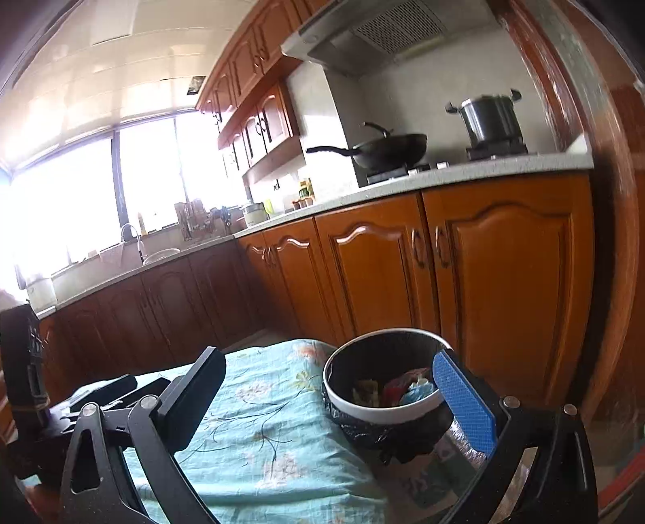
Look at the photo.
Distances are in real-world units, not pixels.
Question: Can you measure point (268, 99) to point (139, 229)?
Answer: 1.406 m.

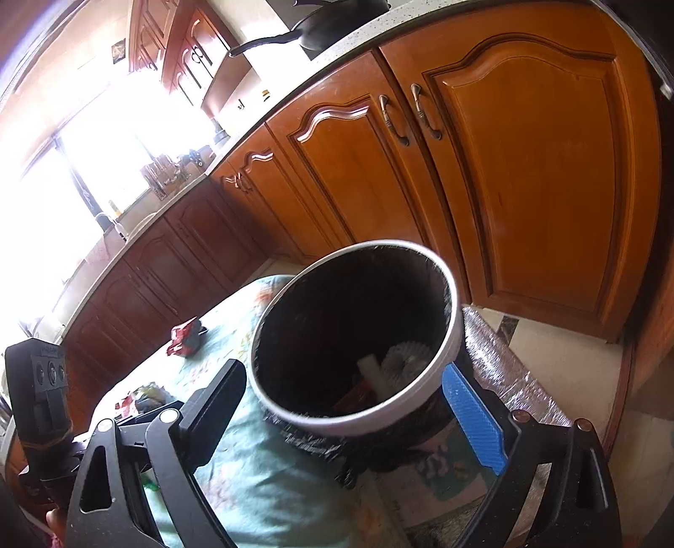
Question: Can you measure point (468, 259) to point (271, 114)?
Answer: 0.665 m.

